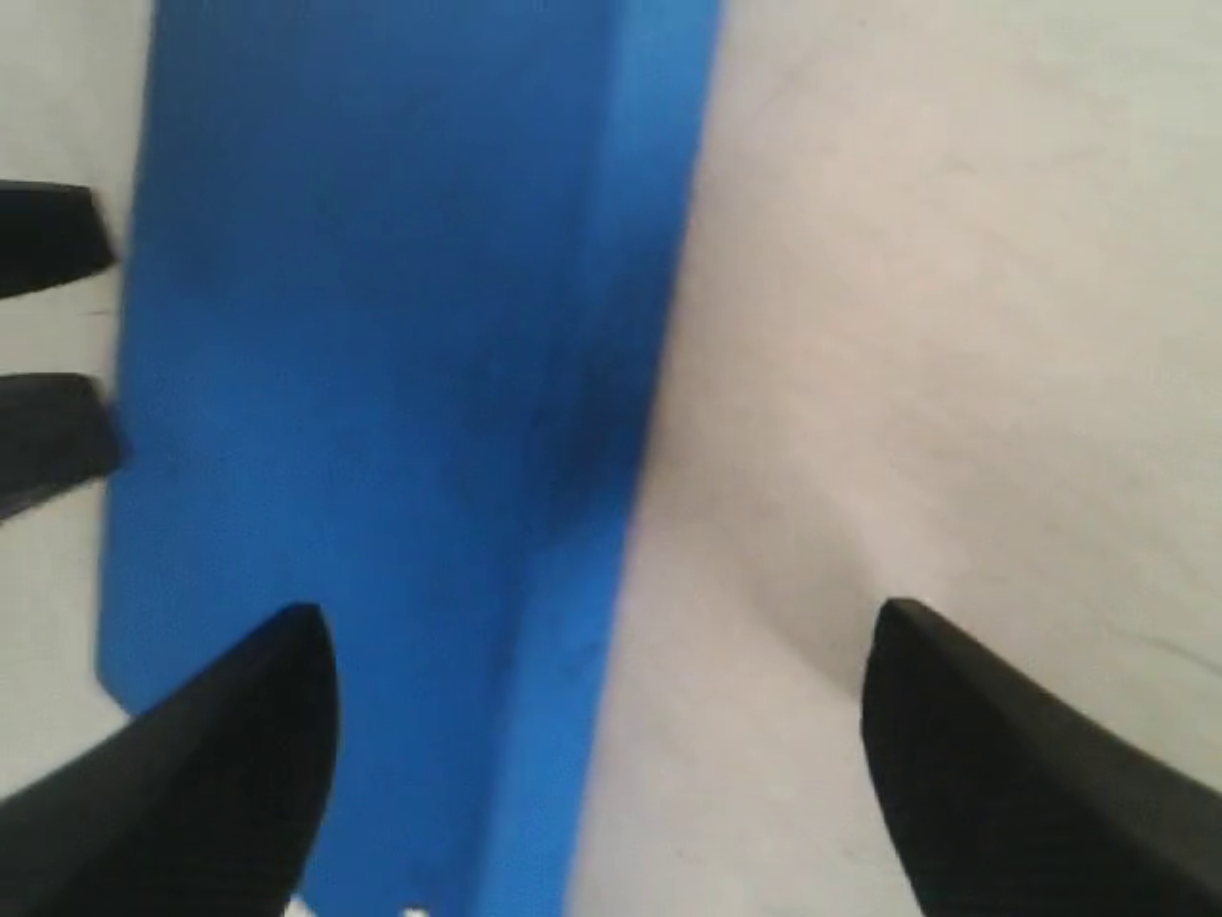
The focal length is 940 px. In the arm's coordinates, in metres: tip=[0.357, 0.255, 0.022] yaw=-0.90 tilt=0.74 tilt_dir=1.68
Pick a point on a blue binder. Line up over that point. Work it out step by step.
Blue binder: pixel (365, 383)
Going straight down, the gripper lands at: (718, 632)
Gap right in the image ≈ -0.069 m
Gap up in the image ≈ 0.038 m
Image right, in the arm's axes = (cos(yaw), sin(yaw)) = (cos(-0.90), sin(-0.90)) = (0.622, -0.783)
Image up, in the arm's axes = (-sin(yaw), cos(yaw)) = (0.783, 0.622)
Move = gap right · image right + gap up · image up = -0.069 · (0.622, -0.783) + 0.038 · (0.783, 0.622) = (-0.013, 0.078) m
New position = tip + move = (0.357, 0.255) + (-0.013, 0.078) = (0.344, 0.333) m
Distance to move = √((-0.013)² + 0.078²) = 0.079 m
Lined up to begin with (within 0.02 m)? 0.079 ≥ 0.02, so no
